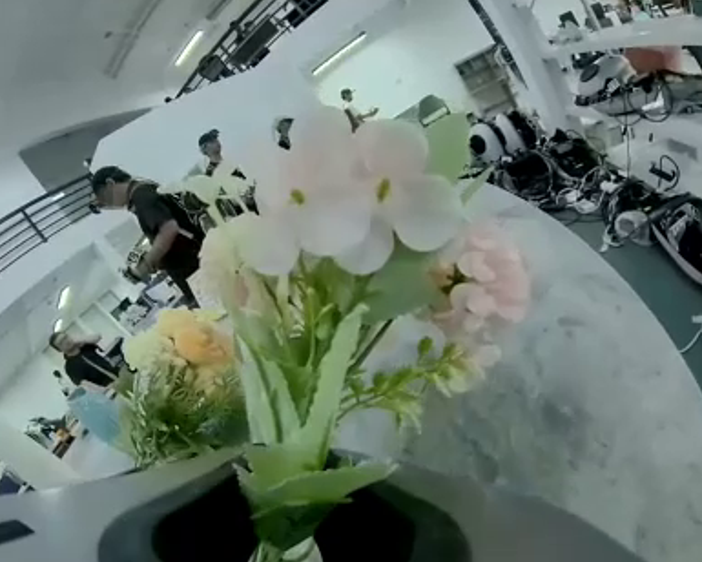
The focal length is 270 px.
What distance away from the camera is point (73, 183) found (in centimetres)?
348.4

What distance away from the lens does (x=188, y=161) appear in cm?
335.5

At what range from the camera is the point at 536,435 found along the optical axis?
0.11 metres

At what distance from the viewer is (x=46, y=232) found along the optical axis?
2.84 metres

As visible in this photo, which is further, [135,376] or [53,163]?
[53,163]

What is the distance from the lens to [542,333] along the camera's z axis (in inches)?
5.95

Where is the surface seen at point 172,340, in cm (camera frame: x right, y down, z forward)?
(-15.6, 5.0, 20.5)

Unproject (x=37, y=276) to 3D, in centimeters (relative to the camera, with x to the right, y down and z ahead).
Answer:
(-459.3, -23.6, 250.2)

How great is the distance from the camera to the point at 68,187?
11.077 feet

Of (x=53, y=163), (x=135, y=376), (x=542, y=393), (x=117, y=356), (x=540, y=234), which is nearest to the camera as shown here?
(x=542, y=393)

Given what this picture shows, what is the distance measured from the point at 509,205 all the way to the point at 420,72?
221.33 inches

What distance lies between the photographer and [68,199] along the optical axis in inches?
130.74

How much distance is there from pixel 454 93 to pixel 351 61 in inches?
75.61

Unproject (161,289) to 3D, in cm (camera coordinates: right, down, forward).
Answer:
(-287.7, 6.9, 358.3)

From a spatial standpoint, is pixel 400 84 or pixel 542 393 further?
pixel 400 84

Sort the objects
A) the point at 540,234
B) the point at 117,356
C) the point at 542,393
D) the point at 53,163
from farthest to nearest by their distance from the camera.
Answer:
the point at 53,163, the point at 117,356, the point at 540,234, the point at 542,393

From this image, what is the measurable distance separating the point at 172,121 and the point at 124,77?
467.7 cm

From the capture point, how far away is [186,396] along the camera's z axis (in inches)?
7.25

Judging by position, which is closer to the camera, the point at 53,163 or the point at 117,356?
the point at 117,356

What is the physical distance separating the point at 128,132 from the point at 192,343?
198.40 inches

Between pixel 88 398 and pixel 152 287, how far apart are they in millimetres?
4188

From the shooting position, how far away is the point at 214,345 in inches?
7.88

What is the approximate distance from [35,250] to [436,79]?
286.05 inches
